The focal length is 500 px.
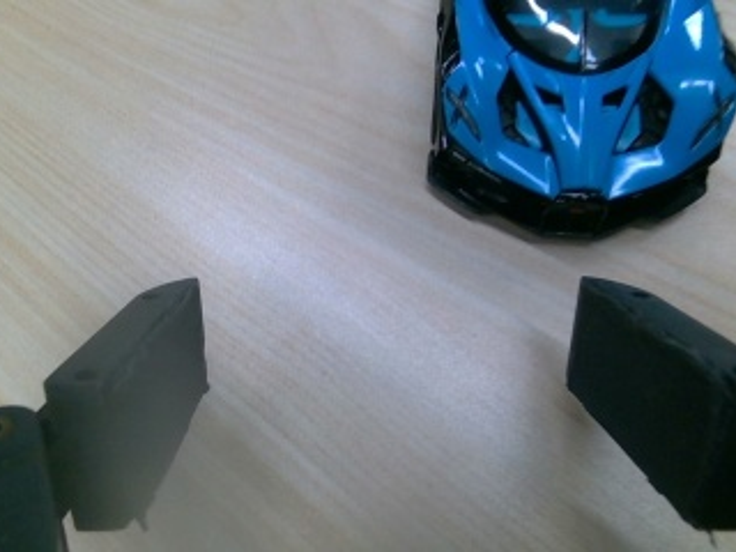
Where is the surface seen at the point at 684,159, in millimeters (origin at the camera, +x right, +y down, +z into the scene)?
(70, -26, 114)

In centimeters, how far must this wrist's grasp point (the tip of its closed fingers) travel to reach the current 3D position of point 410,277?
1.4

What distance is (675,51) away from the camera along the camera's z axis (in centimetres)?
11.8

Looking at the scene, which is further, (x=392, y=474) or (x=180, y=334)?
(x=392, y=474)

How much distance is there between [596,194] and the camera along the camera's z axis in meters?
0.115

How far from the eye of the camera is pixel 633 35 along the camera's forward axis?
0.394ft

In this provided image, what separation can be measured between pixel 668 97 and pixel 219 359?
0.119 metres

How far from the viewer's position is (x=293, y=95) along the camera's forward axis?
15.0 cm

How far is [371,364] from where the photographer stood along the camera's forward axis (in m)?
0.114

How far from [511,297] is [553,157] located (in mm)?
34

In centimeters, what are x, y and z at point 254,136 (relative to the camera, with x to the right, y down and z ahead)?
(-3.3, -4.1, 14.4)

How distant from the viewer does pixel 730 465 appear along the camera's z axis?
64mm

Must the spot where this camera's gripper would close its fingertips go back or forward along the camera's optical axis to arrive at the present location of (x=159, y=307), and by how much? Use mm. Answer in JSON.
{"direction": "back", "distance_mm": 32}

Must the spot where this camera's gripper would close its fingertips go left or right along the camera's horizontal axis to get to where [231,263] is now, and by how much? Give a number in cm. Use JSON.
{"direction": "left", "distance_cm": 3.9}

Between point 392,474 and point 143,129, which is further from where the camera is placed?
point 143,129

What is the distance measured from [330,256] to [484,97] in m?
0.053

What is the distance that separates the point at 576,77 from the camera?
118mm

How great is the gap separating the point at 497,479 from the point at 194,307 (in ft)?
0.228

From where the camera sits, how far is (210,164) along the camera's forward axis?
14.1 cm

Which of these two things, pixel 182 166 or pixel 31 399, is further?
pixel 182 166

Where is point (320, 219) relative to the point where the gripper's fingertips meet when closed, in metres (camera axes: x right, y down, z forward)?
(-0.016, -0.021, 0.018)

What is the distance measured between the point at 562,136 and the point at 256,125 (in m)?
0.084

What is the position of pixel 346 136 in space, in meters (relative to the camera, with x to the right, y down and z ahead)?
(-0.006, -0.040, 0.142)

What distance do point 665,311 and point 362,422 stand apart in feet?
0.203

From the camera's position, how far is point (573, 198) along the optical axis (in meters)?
0.115

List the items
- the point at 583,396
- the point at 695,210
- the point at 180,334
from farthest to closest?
the point at 695,210 → the point at 583,396 → the point at 180,334

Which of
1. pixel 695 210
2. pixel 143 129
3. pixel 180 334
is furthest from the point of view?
pixel 143 129
